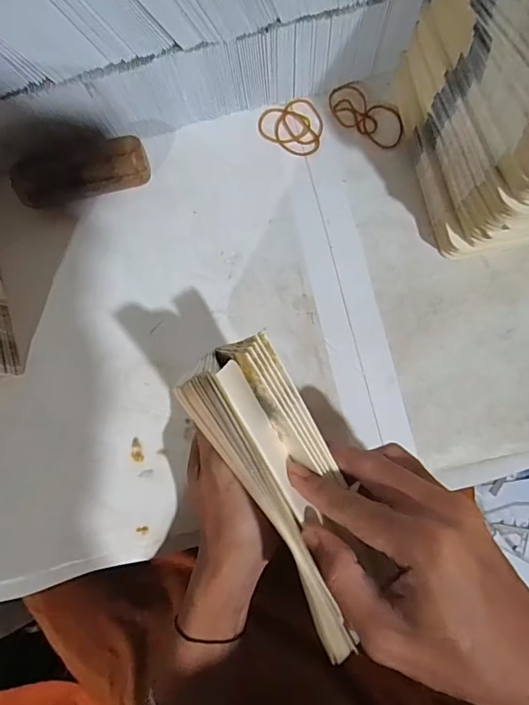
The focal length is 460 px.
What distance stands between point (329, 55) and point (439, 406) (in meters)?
0.278

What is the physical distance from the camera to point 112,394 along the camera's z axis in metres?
0.362

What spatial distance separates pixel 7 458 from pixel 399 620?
0.995ft

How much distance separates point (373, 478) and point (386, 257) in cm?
19.0

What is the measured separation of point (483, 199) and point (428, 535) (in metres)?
0.212

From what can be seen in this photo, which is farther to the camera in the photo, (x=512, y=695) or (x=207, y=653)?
(x=207, y=653)

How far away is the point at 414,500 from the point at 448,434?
0.442ft

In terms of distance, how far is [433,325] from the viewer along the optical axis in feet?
1.171

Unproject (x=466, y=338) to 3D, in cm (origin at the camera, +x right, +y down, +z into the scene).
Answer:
(15.5, -1.1, 35.4)

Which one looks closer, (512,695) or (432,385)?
(512,695)

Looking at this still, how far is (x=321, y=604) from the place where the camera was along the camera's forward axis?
0.752 ft

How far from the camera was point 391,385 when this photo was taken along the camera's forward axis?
1.160ft

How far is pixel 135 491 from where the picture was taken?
1.150 ft

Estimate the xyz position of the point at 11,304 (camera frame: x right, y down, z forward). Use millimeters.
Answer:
(-206, -39, 374)

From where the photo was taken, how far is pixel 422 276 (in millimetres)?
363

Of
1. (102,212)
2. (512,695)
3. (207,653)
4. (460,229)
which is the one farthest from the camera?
(102,212)

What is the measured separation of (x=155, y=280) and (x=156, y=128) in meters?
0.128

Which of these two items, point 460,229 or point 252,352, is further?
point 460,229

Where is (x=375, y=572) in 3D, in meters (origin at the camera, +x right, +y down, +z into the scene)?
(0.056, 0.111, 0.232)

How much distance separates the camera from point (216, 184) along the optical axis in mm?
377

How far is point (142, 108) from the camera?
1.162 feet

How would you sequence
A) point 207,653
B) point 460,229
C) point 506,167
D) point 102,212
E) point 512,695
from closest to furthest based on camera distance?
point 512,695 < point 506,167 < point 207,653 < point 460,229 < point 102,212

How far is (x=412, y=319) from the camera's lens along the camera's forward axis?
14.15 inches
